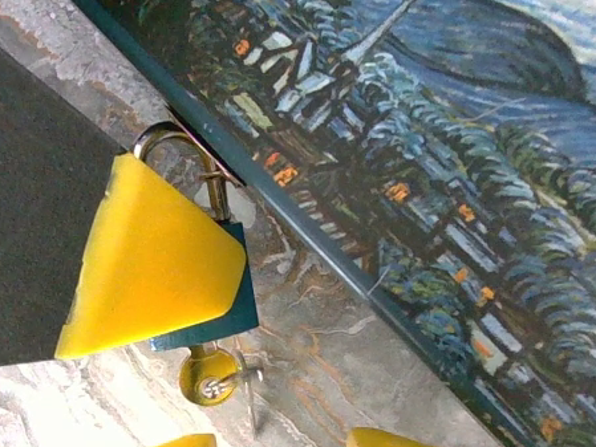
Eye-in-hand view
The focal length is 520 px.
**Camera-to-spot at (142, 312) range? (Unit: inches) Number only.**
3.4

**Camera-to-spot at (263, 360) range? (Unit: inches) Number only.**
5.9

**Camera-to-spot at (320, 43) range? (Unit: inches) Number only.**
3.4

